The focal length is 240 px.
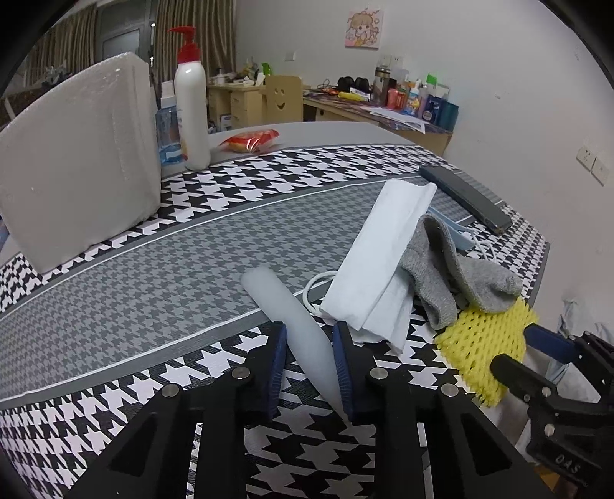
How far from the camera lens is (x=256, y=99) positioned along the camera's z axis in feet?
4.572

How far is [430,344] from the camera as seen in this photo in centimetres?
13.4

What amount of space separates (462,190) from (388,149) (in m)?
0.171

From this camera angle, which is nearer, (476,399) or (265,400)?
(265,400)

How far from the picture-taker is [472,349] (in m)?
0.120

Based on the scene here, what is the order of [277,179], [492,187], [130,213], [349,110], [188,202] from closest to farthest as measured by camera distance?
[130,213], [188,202], [277,179], [349,110], [492,187]

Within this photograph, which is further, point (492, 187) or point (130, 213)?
point (492, 187)

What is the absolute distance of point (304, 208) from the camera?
0.220 metres

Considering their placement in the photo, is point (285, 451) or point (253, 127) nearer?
point (285, 451)

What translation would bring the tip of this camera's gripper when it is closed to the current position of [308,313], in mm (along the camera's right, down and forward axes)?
(0, -7, 7)

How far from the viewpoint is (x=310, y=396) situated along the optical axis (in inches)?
4.32

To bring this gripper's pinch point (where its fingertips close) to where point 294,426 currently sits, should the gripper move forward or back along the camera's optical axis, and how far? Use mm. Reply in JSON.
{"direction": "back", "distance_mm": 33}

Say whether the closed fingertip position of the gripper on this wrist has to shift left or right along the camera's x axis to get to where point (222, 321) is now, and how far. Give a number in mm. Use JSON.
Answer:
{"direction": "left", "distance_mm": 52}

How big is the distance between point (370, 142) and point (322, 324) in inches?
15.85

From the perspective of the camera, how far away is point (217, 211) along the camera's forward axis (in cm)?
20.8

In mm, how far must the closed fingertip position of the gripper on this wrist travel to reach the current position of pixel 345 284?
32

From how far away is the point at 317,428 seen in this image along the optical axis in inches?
3.86

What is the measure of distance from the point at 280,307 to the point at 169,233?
0.420 feet

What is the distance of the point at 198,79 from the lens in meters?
0.182

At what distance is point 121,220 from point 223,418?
20.8cm

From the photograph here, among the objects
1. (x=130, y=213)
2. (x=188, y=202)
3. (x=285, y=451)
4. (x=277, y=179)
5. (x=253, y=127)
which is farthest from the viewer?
(x=253, y=127)

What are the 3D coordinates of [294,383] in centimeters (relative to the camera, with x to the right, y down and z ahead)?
(-0.8, 6.1, 11.4)

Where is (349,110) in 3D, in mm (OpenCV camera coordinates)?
(139, -538, 677)

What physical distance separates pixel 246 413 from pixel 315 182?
244mm

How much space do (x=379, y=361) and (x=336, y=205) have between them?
0.156m

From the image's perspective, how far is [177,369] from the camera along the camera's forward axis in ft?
0.357

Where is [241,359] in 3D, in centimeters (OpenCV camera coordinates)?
(-3.7, 5.1, 12.0)
